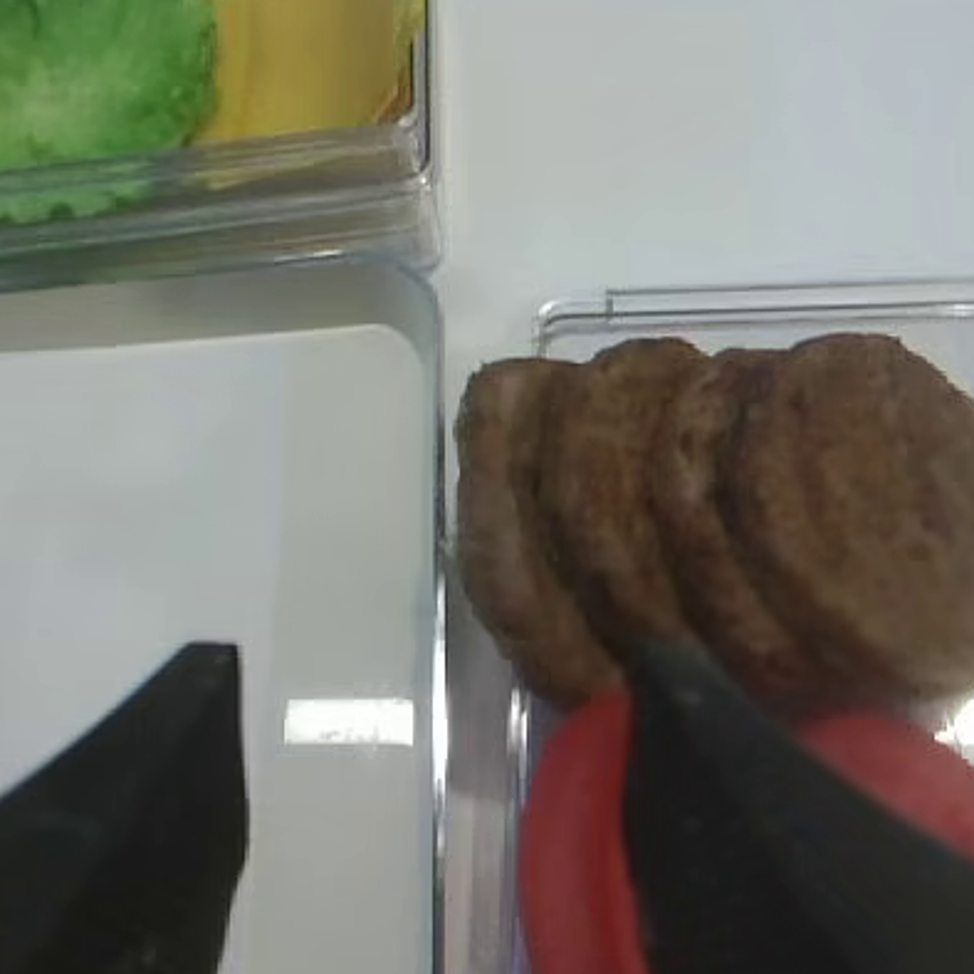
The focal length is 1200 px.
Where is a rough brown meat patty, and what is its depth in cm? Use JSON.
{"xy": [522, 601], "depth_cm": 26.3}
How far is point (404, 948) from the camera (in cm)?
30.6
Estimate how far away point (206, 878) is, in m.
0.105
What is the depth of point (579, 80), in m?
0.414
